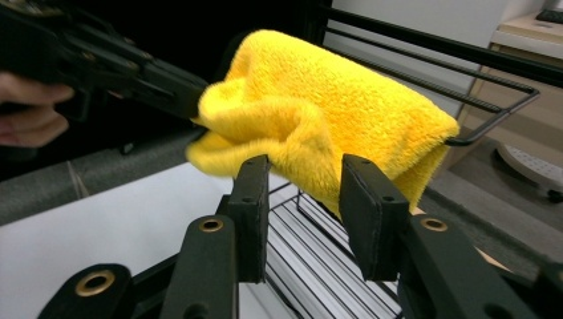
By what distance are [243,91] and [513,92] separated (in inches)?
51.97

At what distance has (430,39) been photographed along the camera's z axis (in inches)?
36.91

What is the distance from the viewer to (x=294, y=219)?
430 mm

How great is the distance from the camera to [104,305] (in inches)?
1.91

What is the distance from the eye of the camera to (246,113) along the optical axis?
15.6cm

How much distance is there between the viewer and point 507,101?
3.683 ft

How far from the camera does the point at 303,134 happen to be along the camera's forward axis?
0.439ft

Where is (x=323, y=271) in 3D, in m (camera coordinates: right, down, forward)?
(0.054, 0.142, 0.364)

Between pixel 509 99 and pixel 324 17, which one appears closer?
pixel 509 99

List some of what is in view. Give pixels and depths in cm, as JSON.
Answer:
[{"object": "towel", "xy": [332, 113], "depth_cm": 15.0}]

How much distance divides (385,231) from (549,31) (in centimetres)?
132.4

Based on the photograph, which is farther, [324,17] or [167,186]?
[324,17]

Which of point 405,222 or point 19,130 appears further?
point 19,130

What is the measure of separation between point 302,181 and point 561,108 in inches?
52.37

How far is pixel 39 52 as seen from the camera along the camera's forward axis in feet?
0.48

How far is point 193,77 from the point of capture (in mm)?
198

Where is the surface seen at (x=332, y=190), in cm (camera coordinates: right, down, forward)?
(2.3, 1.4, 12.9)
